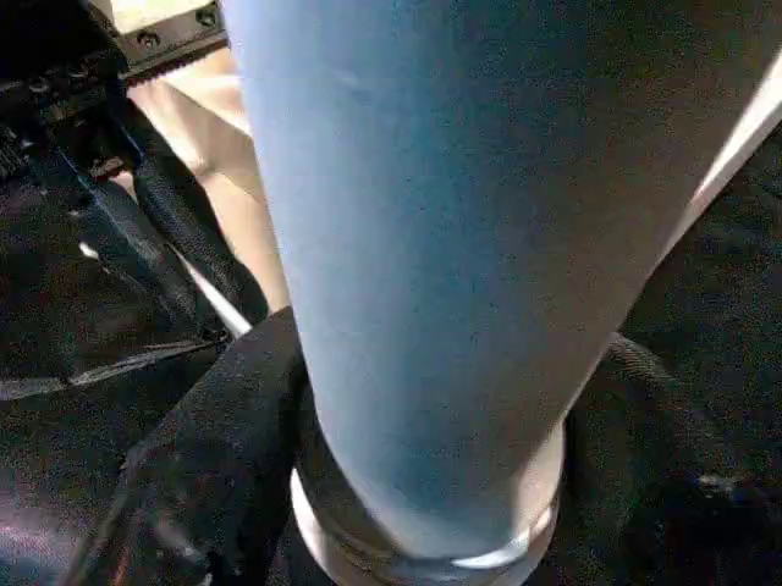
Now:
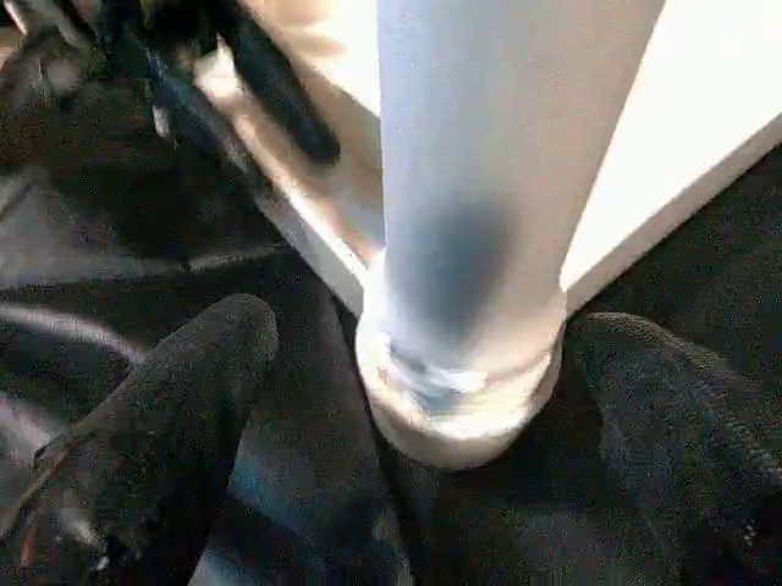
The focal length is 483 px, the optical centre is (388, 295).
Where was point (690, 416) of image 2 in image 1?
on the gripper
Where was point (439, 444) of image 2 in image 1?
out of view
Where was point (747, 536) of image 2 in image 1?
on the gripper
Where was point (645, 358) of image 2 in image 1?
on the gripper
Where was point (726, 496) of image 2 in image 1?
on the gripper
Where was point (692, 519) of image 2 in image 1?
on the gripper
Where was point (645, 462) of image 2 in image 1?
on the gripper
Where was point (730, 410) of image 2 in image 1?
on the gripper
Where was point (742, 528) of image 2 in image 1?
on the gripper
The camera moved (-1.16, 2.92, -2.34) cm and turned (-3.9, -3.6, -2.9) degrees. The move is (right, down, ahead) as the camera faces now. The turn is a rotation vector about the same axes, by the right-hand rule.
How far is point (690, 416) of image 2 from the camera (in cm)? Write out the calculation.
Match in image 1: it moves with the camera, so can't triangulate
Depth by eye ≈ 7.4 cm
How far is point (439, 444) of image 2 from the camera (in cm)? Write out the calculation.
Match in image 1: out of view, so can't triangulate
Depth by eye ≈ 13.7 cm
